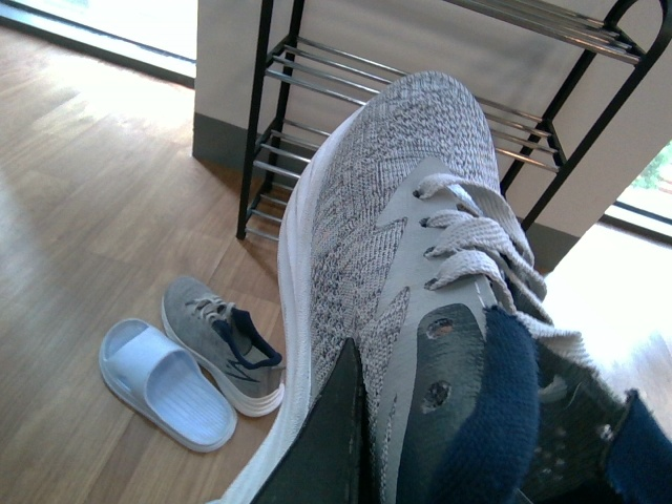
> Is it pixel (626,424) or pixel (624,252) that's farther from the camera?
Pixel (624,252).
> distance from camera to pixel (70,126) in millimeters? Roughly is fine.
1001 millimetres.
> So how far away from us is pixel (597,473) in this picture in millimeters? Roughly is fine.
79 millimetres.
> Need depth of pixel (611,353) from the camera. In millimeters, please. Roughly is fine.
936 millimetres.
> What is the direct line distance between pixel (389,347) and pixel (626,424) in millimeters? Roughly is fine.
43 millimetres.
